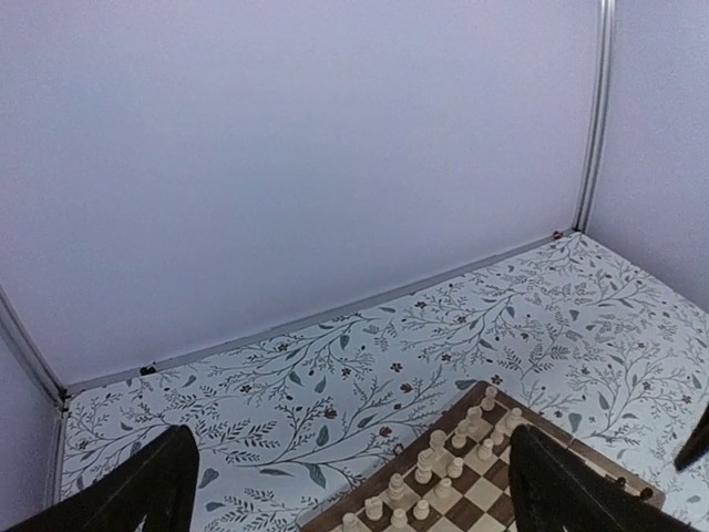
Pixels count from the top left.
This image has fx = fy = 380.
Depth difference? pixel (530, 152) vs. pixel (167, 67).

11.8 inches

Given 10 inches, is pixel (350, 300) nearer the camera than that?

no

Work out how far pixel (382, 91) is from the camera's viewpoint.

19.9 inches

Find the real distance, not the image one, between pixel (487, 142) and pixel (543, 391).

16.9 inches

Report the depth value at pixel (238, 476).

14.9 inches

